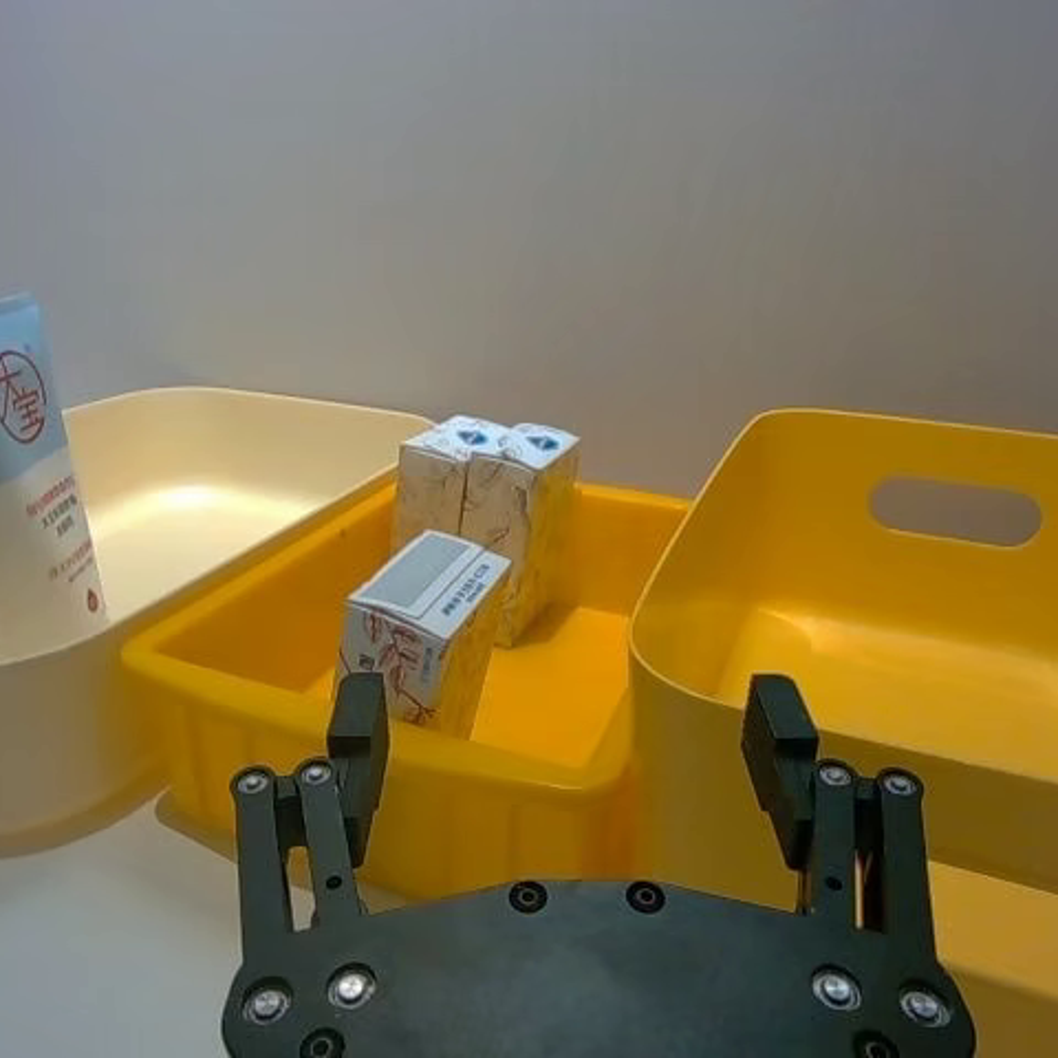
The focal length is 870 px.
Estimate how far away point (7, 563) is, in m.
0.35
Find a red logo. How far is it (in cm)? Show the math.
Position in the image: (18, 391)
Edge pixels: (18, 351), (18, 441)
Apparent span = 441 - 351 = 90 px
Physical span ≈ 3.8 cm
Depth = focal length · physical span / apparent span = 870 · 3.8 / 90 = 36.7 cm
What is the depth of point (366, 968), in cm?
11.3
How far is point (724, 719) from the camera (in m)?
0.19
